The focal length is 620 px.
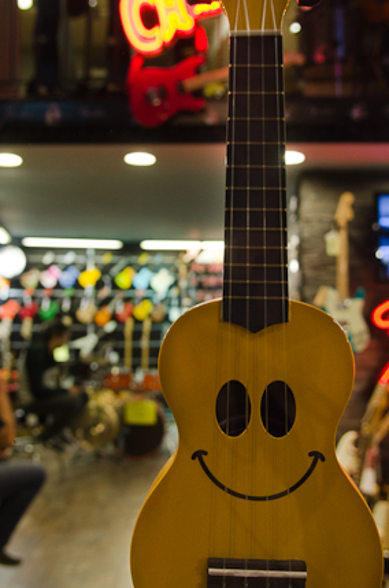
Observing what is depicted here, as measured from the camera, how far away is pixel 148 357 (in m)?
9.38

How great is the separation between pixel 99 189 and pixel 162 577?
5.33 meters

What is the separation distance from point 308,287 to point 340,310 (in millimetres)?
2117

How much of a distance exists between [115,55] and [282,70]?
4140 mm

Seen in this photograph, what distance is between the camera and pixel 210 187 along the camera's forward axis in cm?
522

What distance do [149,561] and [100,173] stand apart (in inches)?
180

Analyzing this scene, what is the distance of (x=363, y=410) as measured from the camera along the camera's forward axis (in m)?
4.77

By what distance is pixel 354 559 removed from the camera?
0.89 meters

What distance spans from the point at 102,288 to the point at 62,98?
553 cm

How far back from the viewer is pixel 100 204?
6824 millimetres

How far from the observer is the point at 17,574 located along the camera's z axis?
15.0 feet

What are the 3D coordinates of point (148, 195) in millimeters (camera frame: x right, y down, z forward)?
(-449, -971, 6017)

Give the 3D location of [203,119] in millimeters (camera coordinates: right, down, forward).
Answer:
(59, -1161, 4061)

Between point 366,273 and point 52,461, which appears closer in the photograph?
point 366,273

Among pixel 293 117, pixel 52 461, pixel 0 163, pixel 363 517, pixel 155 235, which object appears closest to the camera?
pixel 363 517

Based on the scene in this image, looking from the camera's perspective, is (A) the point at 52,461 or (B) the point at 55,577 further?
(A) the point at 52,461

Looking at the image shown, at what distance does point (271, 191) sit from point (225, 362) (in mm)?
272

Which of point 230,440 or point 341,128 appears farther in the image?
point 341,128

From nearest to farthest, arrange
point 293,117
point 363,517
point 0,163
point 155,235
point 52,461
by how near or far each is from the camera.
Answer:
point 363,517
point 293,117
point 0,163
point 52,461
point 155,235

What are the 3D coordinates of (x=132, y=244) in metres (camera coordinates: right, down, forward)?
(-1.05, -0.84, 10.39)

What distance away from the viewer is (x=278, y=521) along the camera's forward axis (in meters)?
0.90

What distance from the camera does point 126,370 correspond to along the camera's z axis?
27.1ft

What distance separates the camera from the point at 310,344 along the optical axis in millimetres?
908
